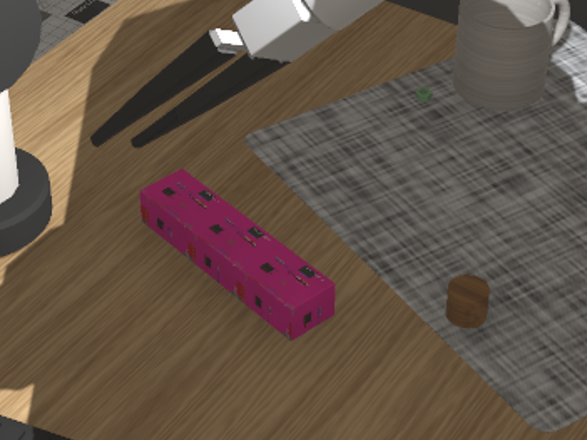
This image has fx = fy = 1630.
<question>Along the viewing direction, how far away is the cylinder at 467,301?</question>
<answer>Roughly 4.0 ft</answer>
<question>Along the viewing direction, how far away is pixel 318,343?</question>
<answer>Roughly 4.0 ft</answer>
<question>Along the viewing direction, how far away is pixel 370,20?</question>
<answer>Roughly 5.1 ft</answer>
<question>Along the viewing direction, how far away is the box at 238,255?</question>
<answer>Roughly 4.1 ft</answer>
<question>Along the viewing direction, how far away is pixel 477,46?</question>
<answer>Roughly 4.7 ft</answer>
